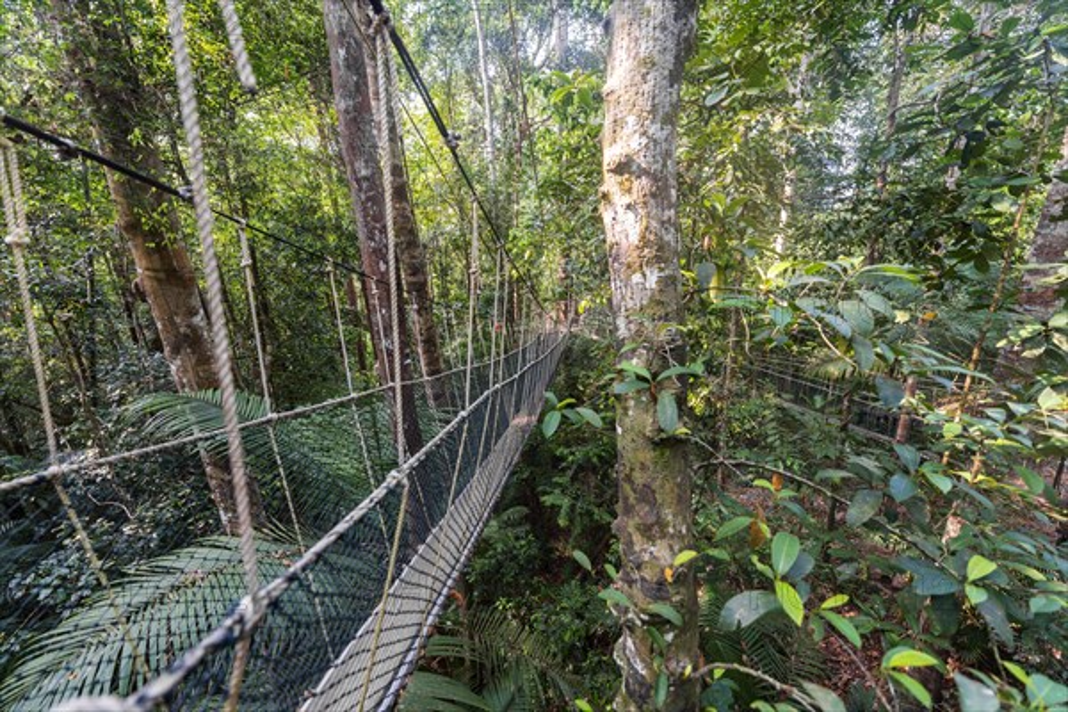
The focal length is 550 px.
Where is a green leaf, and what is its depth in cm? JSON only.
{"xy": [928, 577], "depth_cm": 121.5}
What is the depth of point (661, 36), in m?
1.467
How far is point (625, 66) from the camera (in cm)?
151.2
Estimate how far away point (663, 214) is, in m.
1.543
